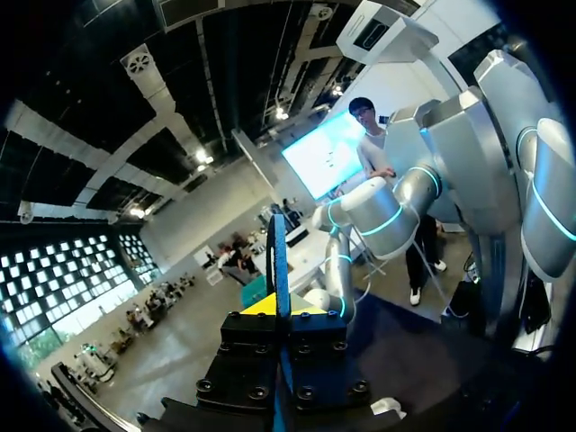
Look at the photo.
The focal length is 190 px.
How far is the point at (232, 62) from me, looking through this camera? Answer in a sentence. By my estimate, the point at (232, 62) is 302.6 cm from the camera.
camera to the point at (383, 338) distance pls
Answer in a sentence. From the viewpoint of this photo, the point at (383, 338) is 55.0 cm away.
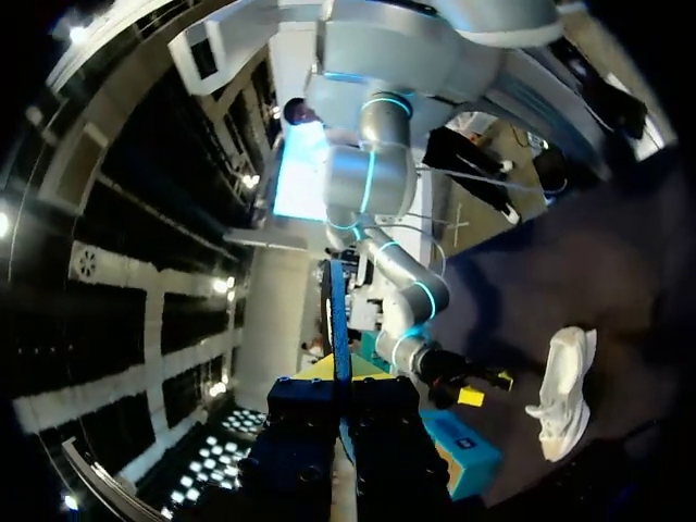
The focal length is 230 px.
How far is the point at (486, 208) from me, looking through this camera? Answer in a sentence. By my estimate, the point at (486, 208) is 169.2 cm from the camera.
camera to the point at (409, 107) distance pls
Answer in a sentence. From the viewpoint of this photo, the point at (409, 107) is 43.9 cm away.
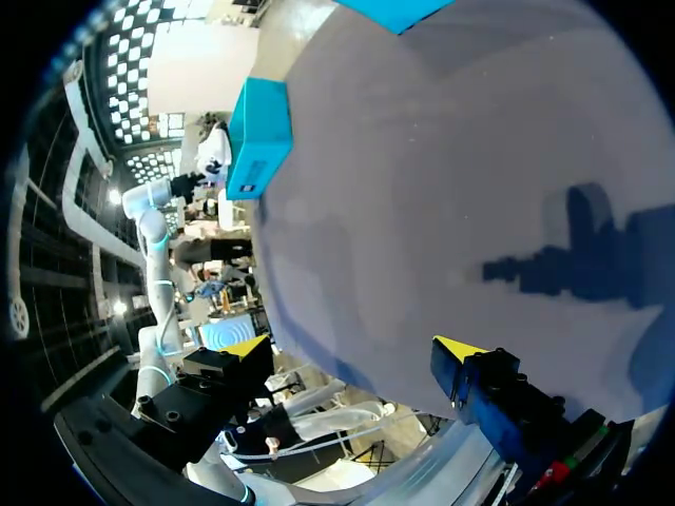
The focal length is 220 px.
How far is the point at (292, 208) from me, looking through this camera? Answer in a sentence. By my estimate, the point at (292, 208) is 58.0 cm from the camera.
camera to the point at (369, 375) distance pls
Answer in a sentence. From the viewpoint of this photo, the point at (369, 375) is 43.1 cm away.
